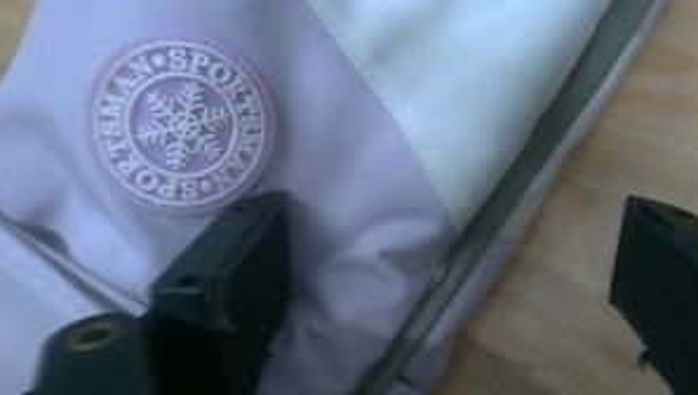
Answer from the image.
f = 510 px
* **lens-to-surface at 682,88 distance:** 12.9 cm
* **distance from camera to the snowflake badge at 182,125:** 10.8 cm
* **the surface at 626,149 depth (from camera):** 12.6 cm
